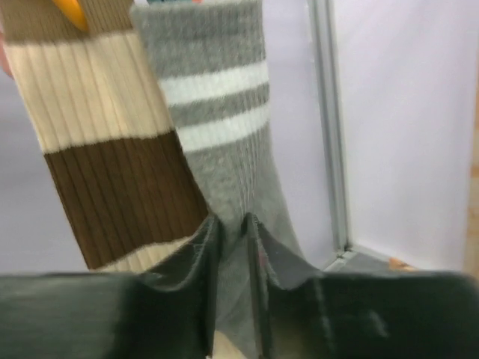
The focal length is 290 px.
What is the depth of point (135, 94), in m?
0.122
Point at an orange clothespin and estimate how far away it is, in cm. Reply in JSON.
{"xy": [70, 11], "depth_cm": 11.5}
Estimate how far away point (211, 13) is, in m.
0.113
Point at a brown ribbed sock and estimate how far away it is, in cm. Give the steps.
Position in the image: (129, 192)
Edge pixels: (41, 146), (163, 102)
Span in the image = sqrt((163 - 41)**2 + (146 - 102)**2) = 130 px
Actual span ~ 5.4 cm
Distance = focal length * actual span / span in the image = 290 * 5.4 / 130 = 12.0 cm
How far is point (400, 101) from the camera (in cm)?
46.7
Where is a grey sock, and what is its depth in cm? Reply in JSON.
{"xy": [205, 48], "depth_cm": 11.7}
